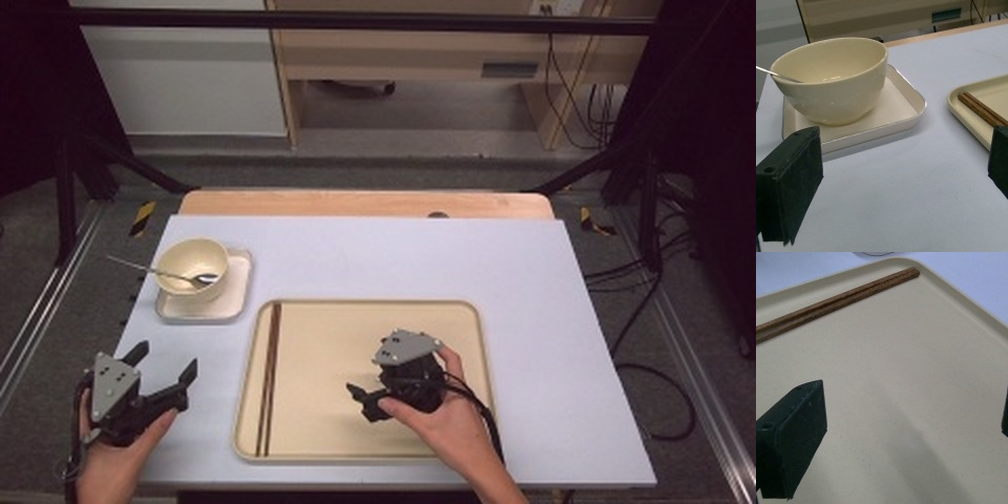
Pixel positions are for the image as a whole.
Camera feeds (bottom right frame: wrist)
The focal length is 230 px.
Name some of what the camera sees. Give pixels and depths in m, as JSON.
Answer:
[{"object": "beige tray", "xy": [966, 341], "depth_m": 0.214}]

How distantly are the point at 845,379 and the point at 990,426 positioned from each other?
4.64 inches

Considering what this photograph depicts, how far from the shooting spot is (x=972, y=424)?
0.547 feet

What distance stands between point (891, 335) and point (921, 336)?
2.8 centimetres

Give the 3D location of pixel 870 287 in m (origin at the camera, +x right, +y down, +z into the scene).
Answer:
(-0.013, -0.098, 0.248)

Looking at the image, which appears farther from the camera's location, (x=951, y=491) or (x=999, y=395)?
(x=999, y=395)

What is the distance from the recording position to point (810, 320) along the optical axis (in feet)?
0.728

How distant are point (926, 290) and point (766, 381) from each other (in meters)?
0.190

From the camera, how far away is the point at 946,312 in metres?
0.237

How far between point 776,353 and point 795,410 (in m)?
0.144

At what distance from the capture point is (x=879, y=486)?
0.142 m

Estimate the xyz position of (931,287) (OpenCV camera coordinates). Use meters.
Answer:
(0.058, -0.105, 0.261)

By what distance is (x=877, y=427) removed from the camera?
165mm

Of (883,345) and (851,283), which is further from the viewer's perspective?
(851,283)

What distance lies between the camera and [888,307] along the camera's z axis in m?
0.239

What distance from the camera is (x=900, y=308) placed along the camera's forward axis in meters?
0.238

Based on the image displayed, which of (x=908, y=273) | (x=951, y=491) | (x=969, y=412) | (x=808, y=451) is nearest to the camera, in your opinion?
(x=808, y=451)

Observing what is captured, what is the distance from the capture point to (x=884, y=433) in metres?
0.162
